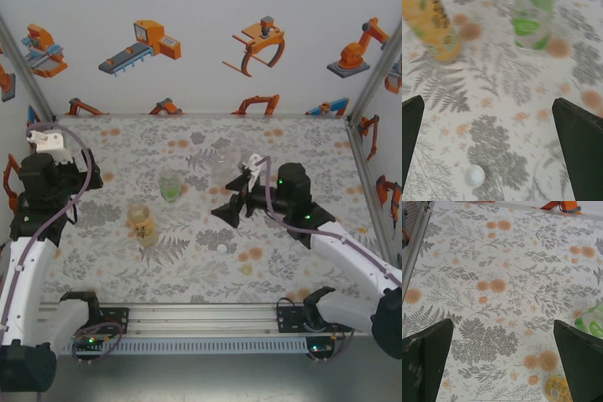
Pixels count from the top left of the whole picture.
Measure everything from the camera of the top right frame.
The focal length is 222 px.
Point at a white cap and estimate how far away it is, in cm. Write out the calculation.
Location: (474, 174)
Edges: (467, 168), (482, 183)
Size in pixels = sqrt((482 - 467)^2 + (183 - 168)^2) = 21 px
True size ≈ 3.0 cm
Distance from the camera = focal length * true size / size in pixels = 222 * 3.0 / 21 = 31.7 cm
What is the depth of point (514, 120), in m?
0.352
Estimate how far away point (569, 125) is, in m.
0.119
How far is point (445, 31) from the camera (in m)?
0.350
